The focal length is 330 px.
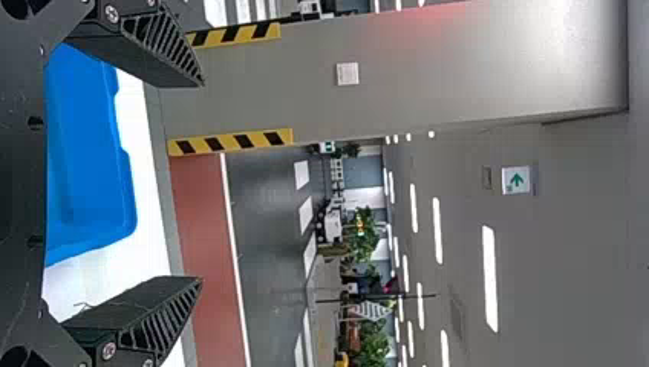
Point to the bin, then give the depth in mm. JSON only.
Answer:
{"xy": [88, 153], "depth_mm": 454}

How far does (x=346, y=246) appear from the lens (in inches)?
346.88

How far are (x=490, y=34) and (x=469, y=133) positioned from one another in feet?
8.55

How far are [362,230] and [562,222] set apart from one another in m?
6.96

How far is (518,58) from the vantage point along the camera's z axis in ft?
6.00

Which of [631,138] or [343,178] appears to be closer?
[631,138]

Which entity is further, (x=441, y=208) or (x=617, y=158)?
(x=441, y=208)

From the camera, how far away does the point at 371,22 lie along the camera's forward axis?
1.88 m

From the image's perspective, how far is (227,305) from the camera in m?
2.94

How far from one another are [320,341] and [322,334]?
168 millimetres

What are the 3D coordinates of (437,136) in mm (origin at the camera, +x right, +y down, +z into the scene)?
(1978, -805, 5840)

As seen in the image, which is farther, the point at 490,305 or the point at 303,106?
the point at 490,305

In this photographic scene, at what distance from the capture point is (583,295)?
230.4 centimetres

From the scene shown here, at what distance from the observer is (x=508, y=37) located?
1824 mm

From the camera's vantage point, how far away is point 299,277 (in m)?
6.14

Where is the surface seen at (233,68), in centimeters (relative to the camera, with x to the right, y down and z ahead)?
(-54.3, -68.1, 196.3)

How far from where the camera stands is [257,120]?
197.5cm

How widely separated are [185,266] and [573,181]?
2.90 meters
